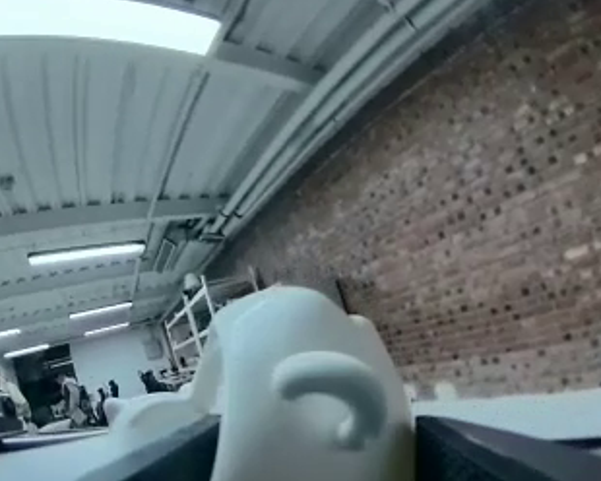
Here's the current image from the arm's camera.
Q1. What's the depth of point (282, 101) in this frame? Answer in m. Roughly is fine. Format: JSON
A1. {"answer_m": 2.2}

Q2. how far apart point (167, 268) and point (183, 47)
Answer in m. Roughly is fine. Format: JSON
A2. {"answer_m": 3.3}

Q3. What's the extra depth of point (411, 142) beyond point (537, 189)? Answer in m. Roughly is fine. Format: JSON
A3. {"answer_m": 0.5}

Q4. quick q: point (126, 350) farther from cam than point (167, 268)? Format: JSON
A4. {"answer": true}

Q5. Any idea how far point (126, 350) is from point (411, 142)? Answer in m. Roughly is fine. Format: JSON
A5. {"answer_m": 5.5}

Q6. I'd like the distance from the camera to point (514, 311). Answer in m. Roughly is fine. Format: JSON
A6. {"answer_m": 1.3}

